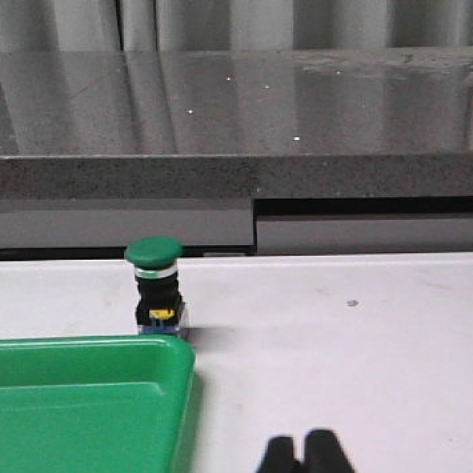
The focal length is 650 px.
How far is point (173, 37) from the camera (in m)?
1.04
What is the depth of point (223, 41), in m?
1.08
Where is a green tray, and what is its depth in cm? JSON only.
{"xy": [24, 452], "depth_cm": 37.3}
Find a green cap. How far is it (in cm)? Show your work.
Pixel: (155, 252)
Edge pixels: (125, 252), (181, 252)
Apparent span = 181 - 125 = 56 px
Actual span: about 3.6 cm
Distance from the camera = focal length * actual span / apparent span = 650 * 3.6 / 56 = 41.8 cm
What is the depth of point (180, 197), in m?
0.57
